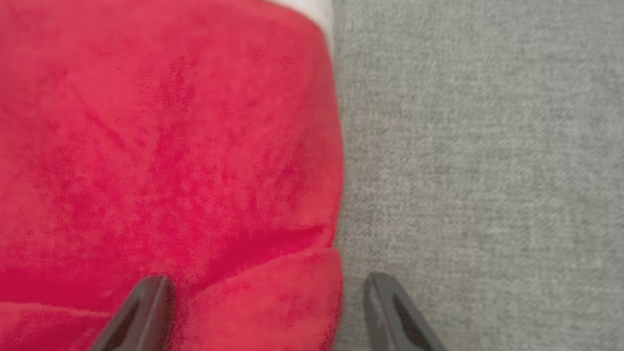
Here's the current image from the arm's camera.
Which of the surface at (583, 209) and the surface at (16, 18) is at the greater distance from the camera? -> That's the surface at (16, 18).
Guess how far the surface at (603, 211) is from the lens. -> Somewhere near 109 mm.
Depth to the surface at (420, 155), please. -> The camera is 124 mm from the surface at (420, 155).
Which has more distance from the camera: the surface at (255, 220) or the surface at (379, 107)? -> The surface at (379, 107) is deeper.
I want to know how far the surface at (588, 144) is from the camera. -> Somewhere near 120 mm.
